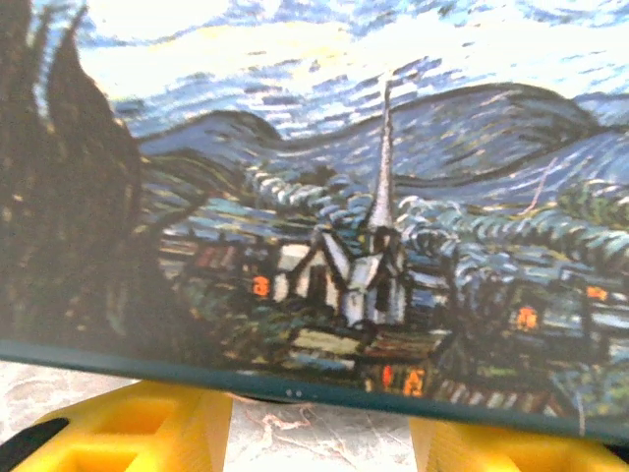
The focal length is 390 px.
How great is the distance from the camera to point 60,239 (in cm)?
5.0

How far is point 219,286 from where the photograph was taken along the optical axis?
0.163ft

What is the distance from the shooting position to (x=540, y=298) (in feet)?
0.159

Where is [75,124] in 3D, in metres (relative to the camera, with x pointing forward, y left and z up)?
(0.052, 0.033, 0.015)

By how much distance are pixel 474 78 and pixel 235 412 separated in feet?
0.379

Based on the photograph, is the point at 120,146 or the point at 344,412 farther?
the point at 344,412

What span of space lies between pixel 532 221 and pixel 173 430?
0.062m

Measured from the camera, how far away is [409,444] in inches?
4.69

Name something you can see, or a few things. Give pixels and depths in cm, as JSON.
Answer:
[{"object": "painted box", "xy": [345, 198], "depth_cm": 5.0}]

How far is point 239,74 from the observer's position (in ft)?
0.172

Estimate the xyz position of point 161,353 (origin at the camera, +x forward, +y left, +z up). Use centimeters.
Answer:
(5.1, 2.1, -1.6)

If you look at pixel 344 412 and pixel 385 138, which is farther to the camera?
pixel 344 412

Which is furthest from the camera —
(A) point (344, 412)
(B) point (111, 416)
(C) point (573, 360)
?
(A) point (344, 412)

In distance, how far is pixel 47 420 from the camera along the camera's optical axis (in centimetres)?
6.5

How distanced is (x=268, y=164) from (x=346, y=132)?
0.011 meters

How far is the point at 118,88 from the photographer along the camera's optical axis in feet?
0.171

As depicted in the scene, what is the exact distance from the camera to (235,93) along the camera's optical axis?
0.171 feet

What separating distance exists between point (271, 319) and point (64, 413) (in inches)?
1.82
